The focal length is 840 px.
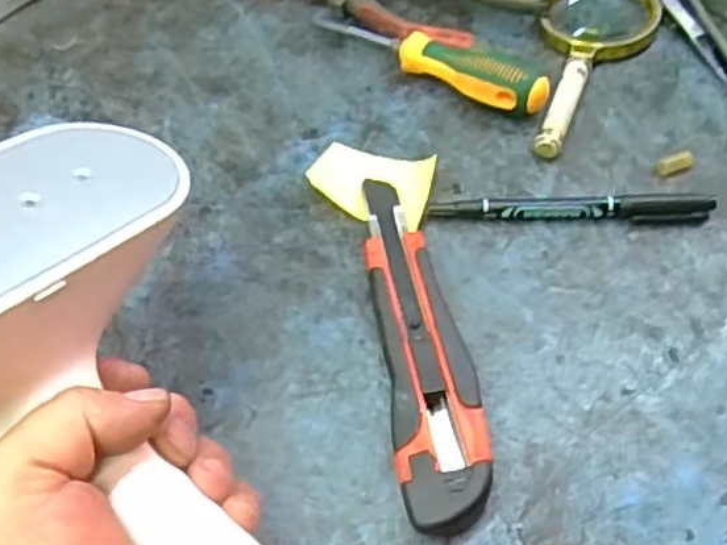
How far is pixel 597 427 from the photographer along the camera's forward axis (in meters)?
0.353

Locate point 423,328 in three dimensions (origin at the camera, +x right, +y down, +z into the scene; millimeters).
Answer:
(27, 25, 374)

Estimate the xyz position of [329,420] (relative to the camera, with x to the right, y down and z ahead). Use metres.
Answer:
(-0.015, 0.064, 0.365)

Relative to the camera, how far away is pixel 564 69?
46.7 centimetres

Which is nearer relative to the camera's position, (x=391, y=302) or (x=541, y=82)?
(x=391, y=302)

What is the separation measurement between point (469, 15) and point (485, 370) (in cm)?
25.0

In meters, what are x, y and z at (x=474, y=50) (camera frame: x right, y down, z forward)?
(0.061, -0.122, 0.463)

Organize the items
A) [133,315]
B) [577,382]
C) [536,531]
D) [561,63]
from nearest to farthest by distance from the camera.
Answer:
[536,531] < [577,382] < [133,315] < [561,63]

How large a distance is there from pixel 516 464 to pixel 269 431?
0.106 m

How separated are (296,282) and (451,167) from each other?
0.104 meters

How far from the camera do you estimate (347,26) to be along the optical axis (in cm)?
51.5

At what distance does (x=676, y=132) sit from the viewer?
44.7cm

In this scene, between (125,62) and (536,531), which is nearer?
(536,531)

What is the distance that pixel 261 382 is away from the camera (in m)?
0.378

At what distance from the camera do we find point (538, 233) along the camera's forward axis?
0.413 metres

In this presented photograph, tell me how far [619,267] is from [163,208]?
219 mm

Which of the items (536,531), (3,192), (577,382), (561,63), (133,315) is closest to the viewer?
(3,192)

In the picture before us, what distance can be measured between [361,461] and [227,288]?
11.1 cm

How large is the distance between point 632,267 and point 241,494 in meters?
0.215

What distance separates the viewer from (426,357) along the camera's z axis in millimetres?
360

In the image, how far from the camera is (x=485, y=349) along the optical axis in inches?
14.86

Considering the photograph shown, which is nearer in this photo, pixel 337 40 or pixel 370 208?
pixel 370 208

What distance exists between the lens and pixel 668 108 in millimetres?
459
